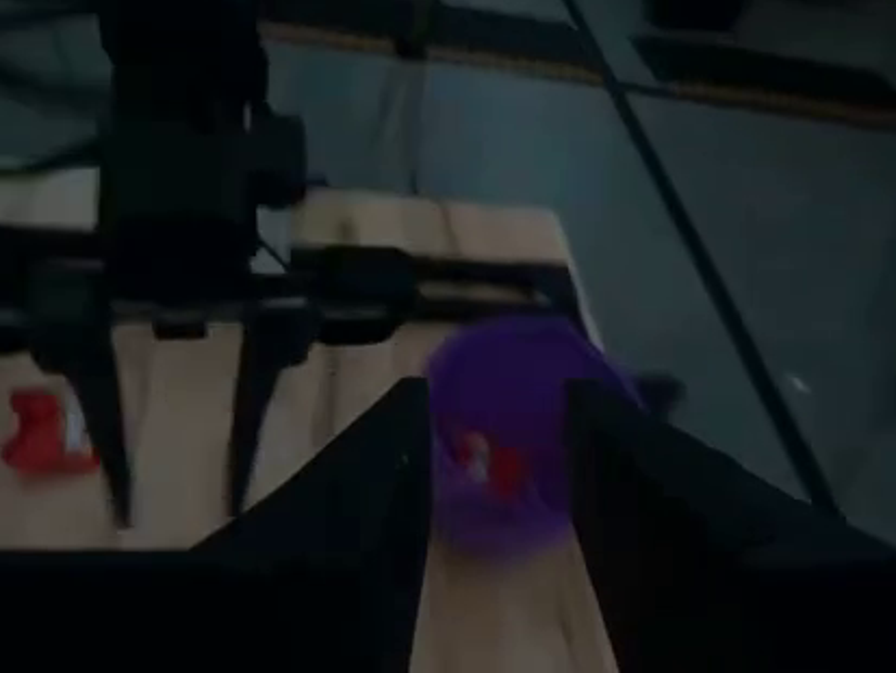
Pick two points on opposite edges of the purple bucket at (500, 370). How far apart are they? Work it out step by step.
Actual span: about 16.5 cm
Opposite edges: (527, 318), (541, 546)
Span in the image = sqrt((541 - 527)^2 + (546 - 318)^2) = 228 px
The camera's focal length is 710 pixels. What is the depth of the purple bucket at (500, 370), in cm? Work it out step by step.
Distance = focal length * actual span / span in the image = 710 * 16.5 / 228 = 51.4 cm
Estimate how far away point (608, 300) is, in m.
2.096
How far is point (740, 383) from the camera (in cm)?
197.2
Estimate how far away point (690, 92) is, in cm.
315.5
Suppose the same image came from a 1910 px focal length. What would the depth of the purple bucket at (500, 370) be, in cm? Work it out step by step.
Distance = focal length * actual span / span in the image = 1910 * 16.5 / 228 = 138.2 cm
